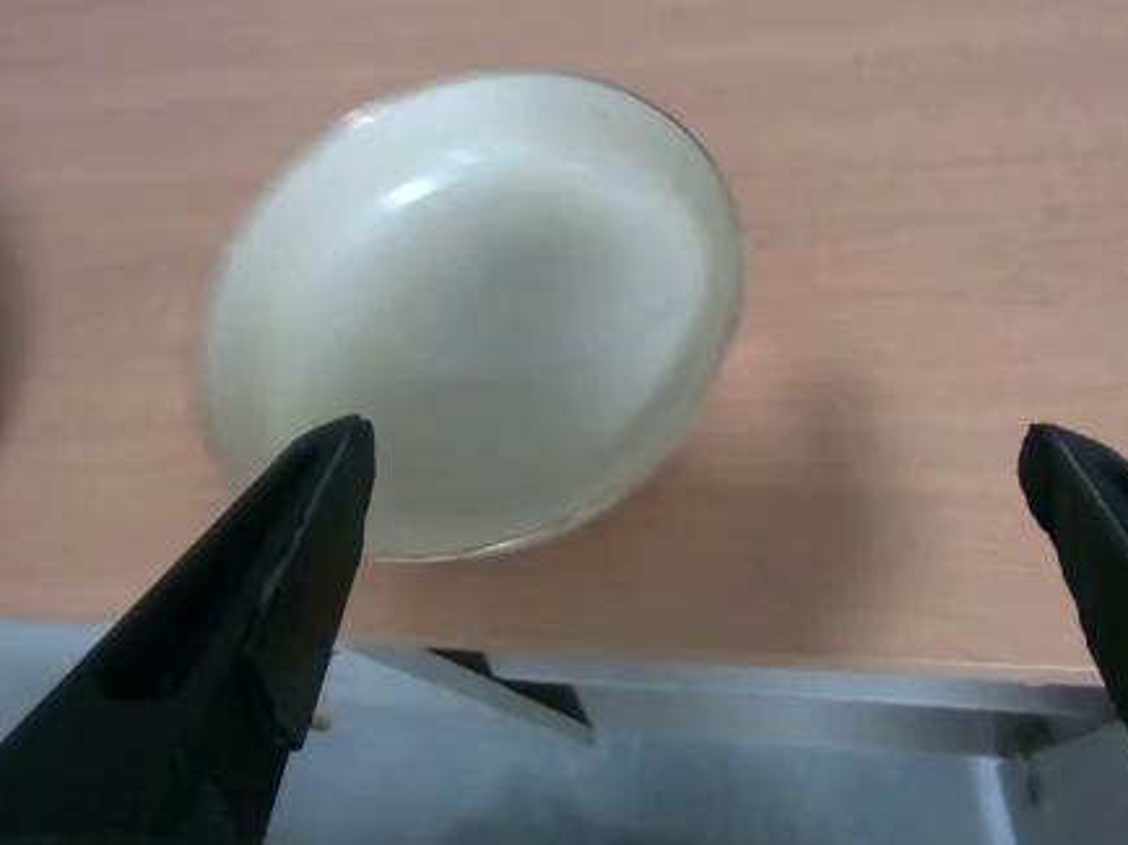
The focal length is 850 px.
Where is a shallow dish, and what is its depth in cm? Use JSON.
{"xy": [476, 313], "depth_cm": 25.0}
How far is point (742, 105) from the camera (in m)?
0.258
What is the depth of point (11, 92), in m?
0.326
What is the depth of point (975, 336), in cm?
22.1
